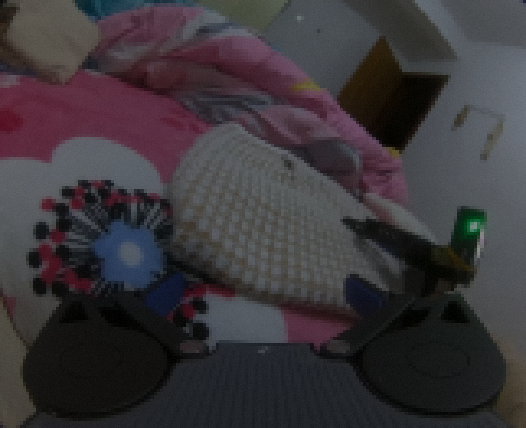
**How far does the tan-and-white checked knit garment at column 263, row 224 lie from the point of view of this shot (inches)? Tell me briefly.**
Looks like 7.9 in.

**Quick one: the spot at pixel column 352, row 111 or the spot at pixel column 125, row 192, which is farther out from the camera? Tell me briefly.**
the spot at pixel column 352, row 111

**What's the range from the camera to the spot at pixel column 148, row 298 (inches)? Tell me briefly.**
About 3.8 in from the camera.

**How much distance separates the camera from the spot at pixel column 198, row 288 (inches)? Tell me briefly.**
The camera is 5.8 in from the spot at pixel column 198, row 288.

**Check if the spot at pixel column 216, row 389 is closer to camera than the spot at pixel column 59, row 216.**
Yes.

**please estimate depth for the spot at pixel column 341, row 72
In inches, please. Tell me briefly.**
About 92.3 in.

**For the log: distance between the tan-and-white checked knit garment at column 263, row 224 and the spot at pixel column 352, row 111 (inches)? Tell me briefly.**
roughly 104.8 in

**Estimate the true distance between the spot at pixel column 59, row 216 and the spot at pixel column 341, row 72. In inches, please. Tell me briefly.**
Somewhere around 115.8 in.

